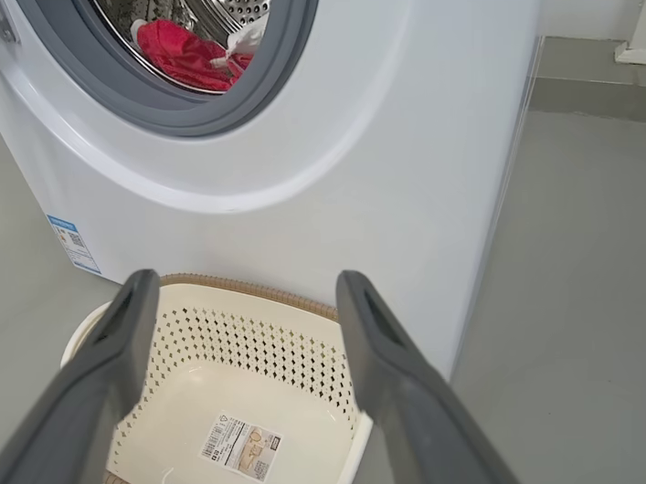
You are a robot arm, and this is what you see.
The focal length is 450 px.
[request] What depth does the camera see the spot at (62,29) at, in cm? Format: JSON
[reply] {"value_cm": 39.3}
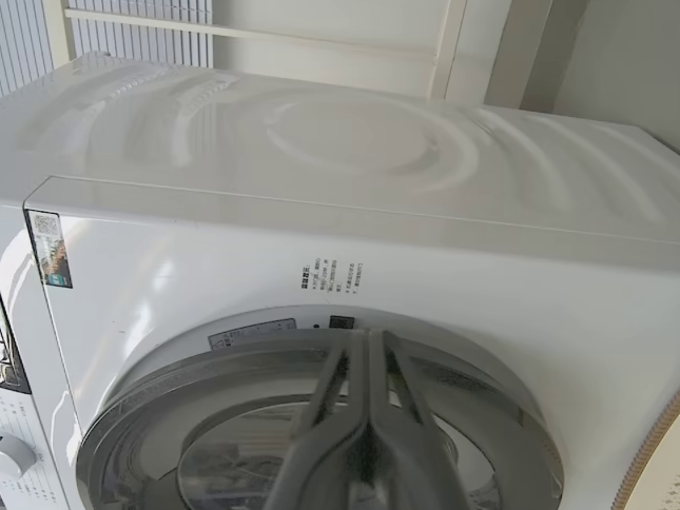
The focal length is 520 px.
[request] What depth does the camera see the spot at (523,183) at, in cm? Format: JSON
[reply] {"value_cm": 49.8}
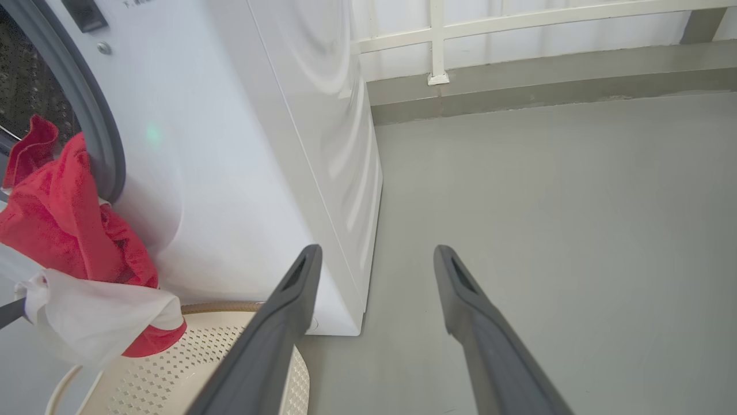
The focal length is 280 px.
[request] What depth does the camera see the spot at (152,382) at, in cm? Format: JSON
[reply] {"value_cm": 41.7}
